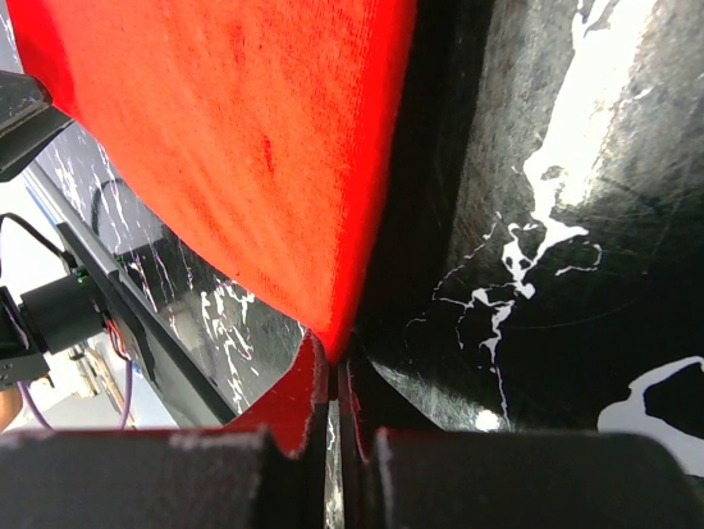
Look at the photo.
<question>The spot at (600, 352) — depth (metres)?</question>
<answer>0.086m</answer>
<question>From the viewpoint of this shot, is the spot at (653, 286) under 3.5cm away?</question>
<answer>no</answer>
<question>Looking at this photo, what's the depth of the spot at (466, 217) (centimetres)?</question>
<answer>9.7cm</answer>
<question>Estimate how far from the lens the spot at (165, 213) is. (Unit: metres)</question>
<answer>0.196m</answer>
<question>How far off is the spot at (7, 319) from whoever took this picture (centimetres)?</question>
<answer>41.1cm</answer>
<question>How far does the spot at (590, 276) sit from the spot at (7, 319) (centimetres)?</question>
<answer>46.8cm</answer>
